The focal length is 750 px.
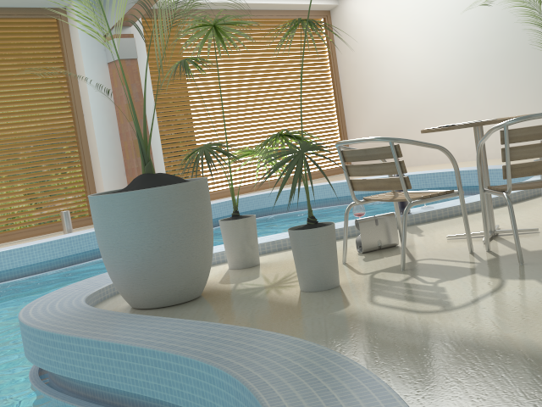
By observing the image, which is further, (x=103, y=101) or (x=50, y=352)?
(x=103, y=101)

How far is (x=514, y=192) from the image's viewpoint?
20.4 ft

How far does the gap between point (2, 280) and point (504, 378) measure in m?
6.68

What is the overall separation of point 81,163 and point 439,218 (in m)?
6.04

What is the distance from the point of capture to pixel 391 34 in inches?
508

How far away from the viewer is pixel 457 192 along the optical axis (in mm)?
4257

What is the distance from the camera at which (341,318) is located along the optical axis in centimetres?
322

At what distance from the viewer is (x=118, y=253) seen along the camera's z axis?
3.89 meters

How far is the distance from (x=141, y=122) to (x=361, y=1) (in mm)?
5076

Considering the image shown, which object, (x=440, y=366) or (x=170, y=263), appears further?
(x=170, y=263)

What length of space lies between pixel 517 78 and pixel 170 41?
5340 mm

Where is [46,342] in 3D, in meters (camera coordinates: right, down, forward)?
(-1.05, 0.65, 3.50)

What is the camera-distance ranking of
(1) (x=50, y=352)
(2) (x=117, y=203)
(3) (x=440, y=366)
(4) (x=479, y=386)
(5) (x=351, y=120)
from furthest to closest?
1. (5) (x=351, y=120)
2. (2) (x=117, y=203)
3. (1) (x=50, y=352)
4. (3) (x=440, y=366)
5. (4) (x=479, y=386)

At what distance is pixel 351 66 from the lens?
44.8ft

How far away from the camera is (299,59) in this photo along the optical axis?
13557 millimetres

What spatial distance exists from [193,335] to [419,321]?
90cm

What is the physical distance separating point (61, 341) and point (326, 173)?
1047 cm

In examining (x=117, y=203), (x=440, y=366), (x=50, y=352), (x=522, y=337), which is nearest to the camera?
(x=440, y=366)

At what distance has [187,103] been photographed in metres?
11.9

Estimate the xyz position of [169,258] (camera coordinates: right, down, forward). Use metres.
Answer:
(-0.52, 0.28, 3.88)

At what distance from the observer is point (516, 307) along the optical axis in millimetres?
2985

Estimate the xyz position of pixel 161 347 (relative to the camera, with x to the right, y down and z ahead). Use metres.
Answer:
(-0.42, 0.55, 2.86)
